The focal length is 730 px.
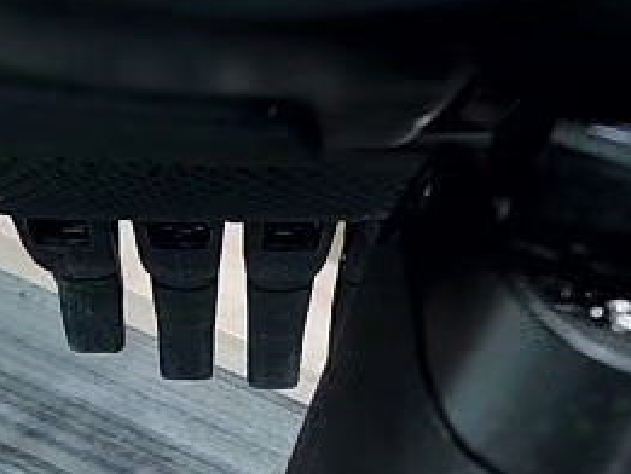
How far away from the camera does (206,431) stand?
629mm

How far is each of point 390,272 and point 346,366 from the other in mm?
10

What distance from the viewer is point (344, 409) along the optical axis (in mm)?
67

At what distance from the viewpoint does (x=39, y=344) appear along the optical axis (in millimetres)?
628

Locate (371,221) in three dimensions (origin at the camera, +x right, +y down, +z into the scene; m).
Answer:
(0.007, -0.002, 0.099)

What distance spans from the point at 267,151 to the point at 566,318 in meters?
0.028

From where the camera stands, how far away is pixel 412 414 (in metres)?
0.060

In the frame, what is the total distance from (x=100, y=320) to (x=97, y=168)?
88 mm

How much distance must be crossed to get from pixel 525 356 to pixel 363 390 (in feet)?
0.050

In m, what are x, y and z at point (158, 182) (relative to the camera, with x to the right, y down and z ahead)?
(-0.018, -0.006, 0.084)

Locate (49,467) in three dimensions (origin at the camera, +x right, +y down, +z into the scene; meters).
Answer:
(-0.222, 0.192, 0.577)

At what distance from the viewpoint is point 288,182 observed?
84mm

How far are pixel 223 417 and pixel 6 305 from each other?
0.723 feet

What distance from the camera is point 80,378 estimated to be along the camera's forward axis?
2.042 ft

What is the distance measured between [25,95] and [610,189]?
4.6 centimetres

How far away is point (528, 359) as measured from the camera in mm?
56

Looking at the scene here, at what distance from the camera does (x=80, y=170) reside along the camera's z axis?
81 mm

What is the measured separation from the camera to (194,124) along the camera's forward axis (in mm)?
62
